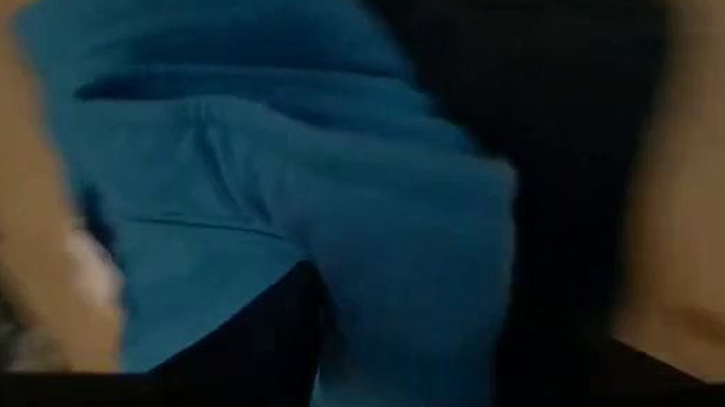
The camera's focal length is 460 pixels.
Relative to the camera, the surface at (525, 137) sits at a depth of 13.5 centimeters.
Of the surface at (318, 196) and the surface at (223, 251), the camera is closer to the surface at (318, 196).
The surface at (680, 138) sits 13.2 centimeters from the camera.
Of the surface at (414, 28) and the surface at (38, 199), the more remote from the camera is the surface at (38, 199).
Measured in 3D, the distance from the surface at (680, 138) to the surface at (525, 137) is 4.3 centimeters.
Measured point to point, the surface at (223, 251) and the surface at (276, 255) are 2.1 centimeters apart.
